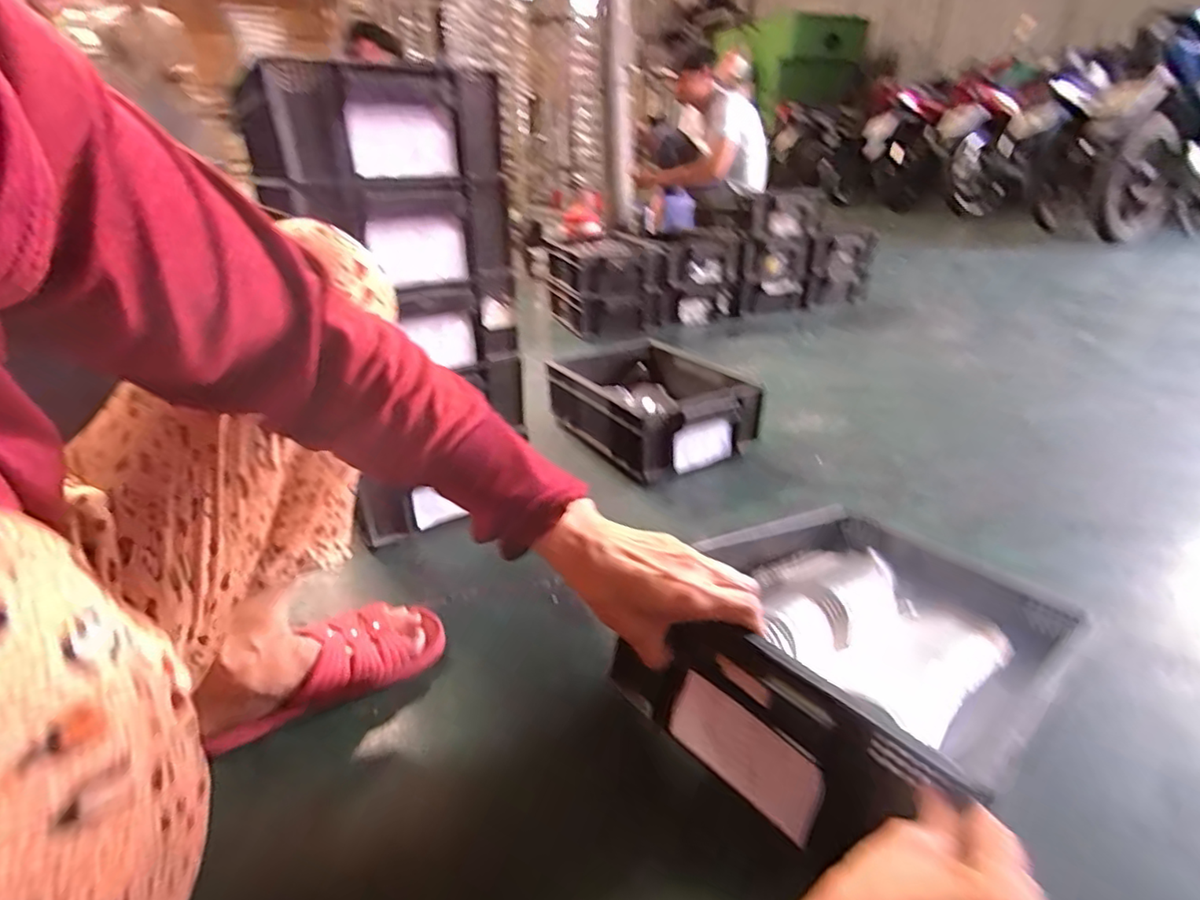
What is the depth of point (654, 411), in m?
1.026
